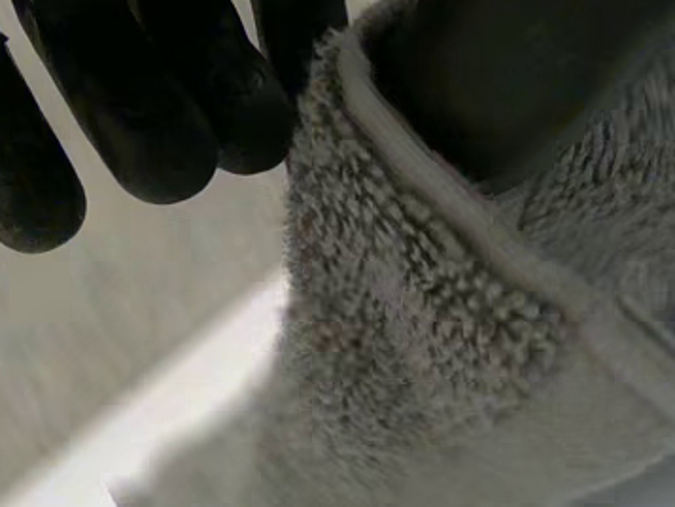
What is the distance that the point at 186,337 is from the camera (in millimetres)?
649

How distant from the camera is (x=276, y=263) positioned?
68.3 cm

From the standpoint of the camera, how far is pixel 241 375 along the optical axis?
1.748ft

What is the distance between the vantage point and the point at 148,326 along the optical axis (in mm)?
635

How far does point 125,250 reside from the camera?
2.047ft

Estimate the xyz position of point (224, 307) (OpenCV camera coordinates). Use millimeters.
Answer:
(-102, 48, 662)

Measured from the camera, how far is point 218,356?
0.59 metres

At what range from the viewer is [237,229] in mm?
666

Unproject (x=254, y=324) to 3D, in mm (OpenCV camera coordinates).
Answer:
(-69, 58, 607)

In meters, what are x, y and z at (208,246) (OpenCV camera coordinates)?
(-0.115, -0.006, 0.655)

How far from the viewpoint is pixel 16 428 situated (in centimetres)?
59.0

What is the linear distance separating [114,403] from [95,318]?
7.5 centimetres

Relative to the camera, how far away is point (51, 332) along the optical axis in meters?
0.60
